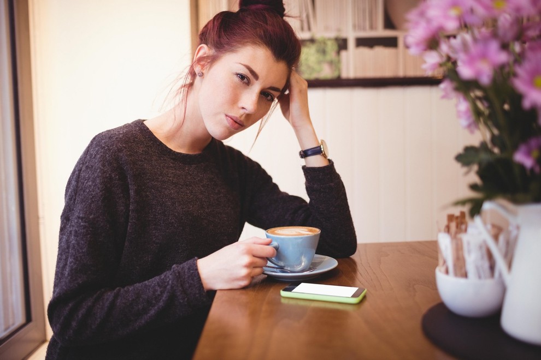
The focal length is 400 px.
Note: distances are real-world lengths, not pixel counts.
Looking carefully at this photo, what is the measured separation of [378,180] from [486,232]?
1.49 meters

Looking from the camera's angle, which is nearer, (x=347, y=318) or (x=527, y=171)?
(x=527, y=171)

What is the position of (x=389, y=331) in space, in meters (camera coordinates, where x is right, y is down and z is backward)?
(0.16, 0.20, -0.53)

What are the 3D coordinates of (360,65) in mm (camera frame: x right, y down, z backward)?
(427, -540, -1902)

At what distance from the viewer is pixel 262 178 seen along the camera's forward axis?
130 centimetres

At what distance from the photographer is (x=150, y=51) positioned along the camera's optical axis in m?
1.79

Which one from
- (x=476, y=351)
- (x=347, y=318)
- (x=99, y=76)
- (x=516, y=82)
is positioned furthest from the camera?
(x=99, y=76)

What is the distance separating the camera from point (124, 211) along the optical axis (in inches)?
34.8

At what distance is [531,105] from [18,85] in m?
1.83

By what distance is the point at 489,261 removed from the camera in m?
0.53

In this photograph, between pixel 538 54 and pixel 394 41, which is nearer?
pixel 538 54

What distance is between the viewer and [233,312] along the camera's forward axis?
2.02ft

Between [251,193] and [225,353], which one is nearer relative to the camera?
[225,353]

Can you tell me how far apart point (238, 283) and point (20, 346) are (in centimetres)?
138

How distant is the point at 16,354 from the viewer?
5.19 feet

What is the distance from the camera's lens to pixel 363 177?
1.95 meters

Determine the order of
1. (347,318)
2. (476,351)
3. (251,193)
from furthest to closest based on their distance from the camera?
(251,193) > (347,318) > (476,351)

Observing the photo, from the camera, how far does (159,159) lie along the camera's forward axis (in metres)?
1.00

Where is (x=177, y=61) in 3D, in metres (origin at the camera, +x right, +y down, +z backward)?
(-0.42, -0.53, -1.80)

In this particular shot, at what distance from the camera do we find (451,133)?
1935 millimetres

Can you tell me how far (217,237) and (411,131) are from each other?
1262 mm

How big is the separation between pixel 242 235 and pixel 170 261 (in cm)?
102

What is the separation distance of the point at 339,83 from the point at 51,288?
63.8 inches
